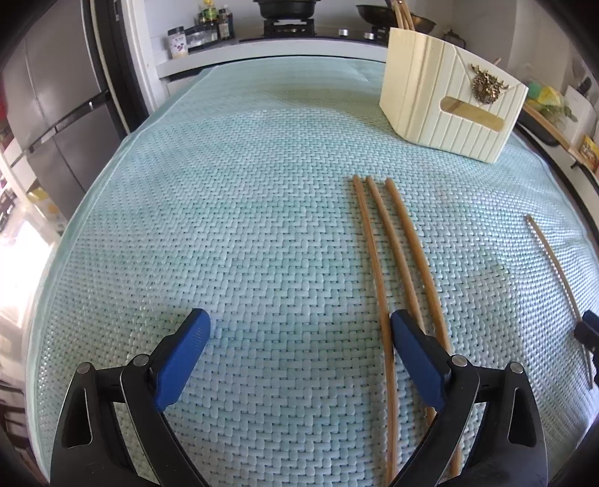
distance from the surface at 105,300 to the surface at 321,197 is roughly 0.17 meters
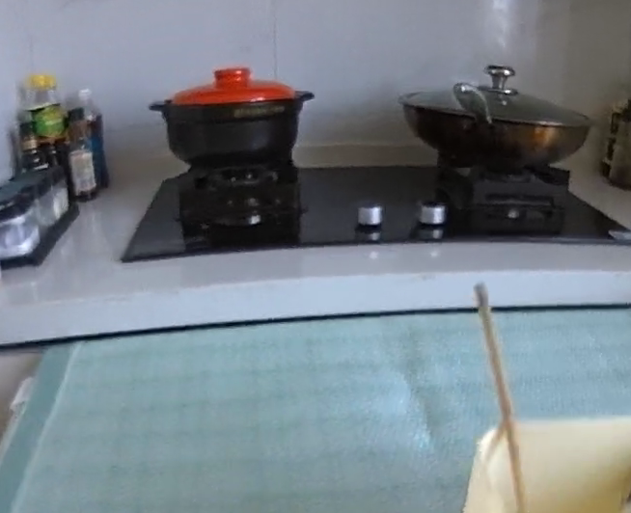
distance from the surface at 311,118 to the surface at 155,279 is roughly 0.61 meters
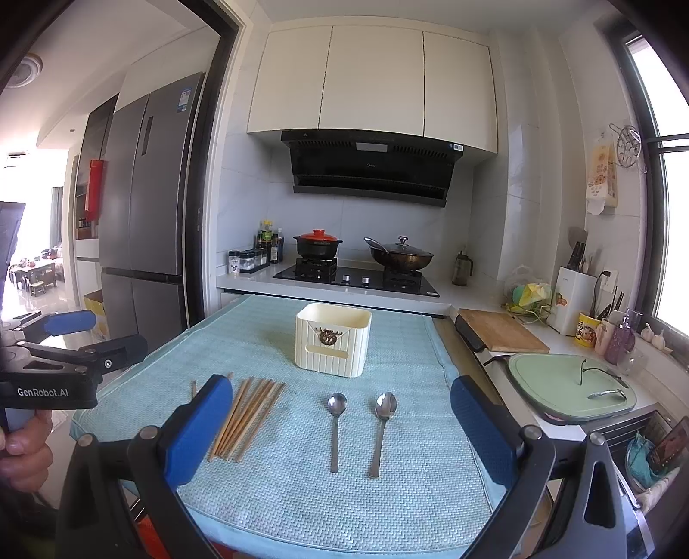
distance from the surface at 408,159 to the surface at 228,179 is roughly 0.91 meters
